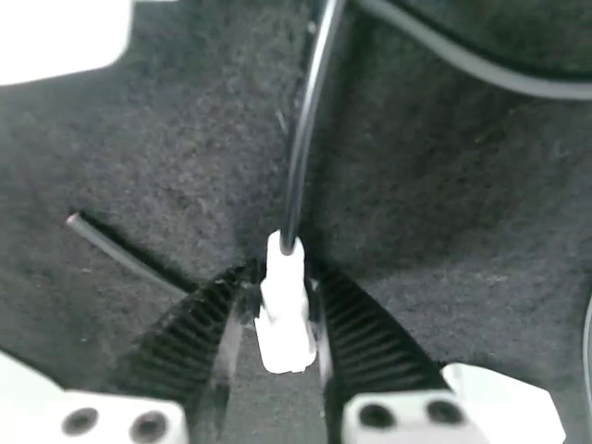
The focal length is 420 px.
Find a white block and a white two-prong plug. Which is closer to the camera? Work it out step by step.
White block: at (55, 36), depth ≈ 5.3 cm
White two-prong plug: at (285, 319), depth ≈ 11.7 cm
Depths: 5.3 < 11.7
Answer: white block
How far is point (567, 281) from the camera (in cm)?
12.3
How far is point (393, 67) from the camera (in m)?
0.079
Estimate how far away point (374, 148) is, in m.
0.091
